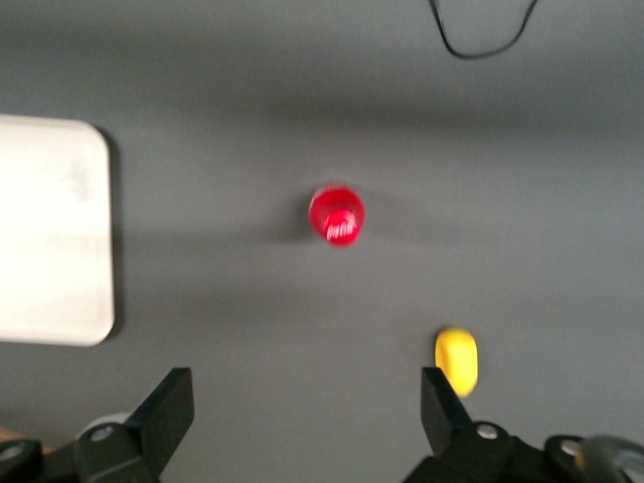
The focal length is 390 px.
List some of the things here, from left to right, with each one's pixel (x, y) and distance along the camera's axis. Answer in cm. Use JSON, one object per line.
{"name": "white rectangular tray", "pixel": [56, 271], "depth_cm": 45.9}
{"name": "red bottle", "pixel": [336, 212], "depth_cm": 28.2}
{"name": "yellow oval object", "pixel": [456, 353], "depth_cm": 45.2}

